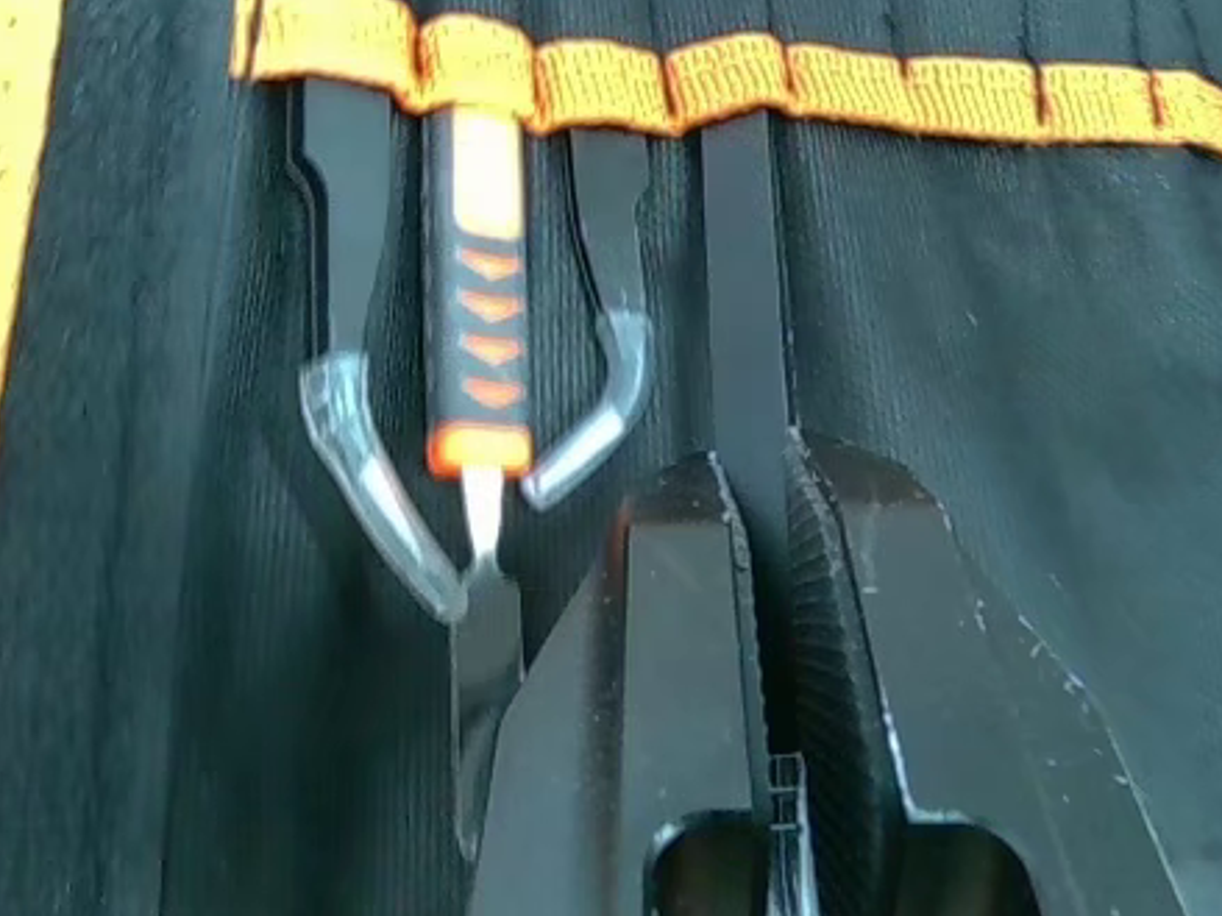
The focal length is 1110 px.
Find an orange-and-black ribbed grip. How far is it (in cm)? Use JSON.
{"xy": [480, 382], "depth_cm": 10.2}
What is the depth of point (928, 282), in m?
0.12
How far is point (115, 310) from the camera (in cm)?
9.4
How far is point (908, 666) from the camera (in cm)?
6.5
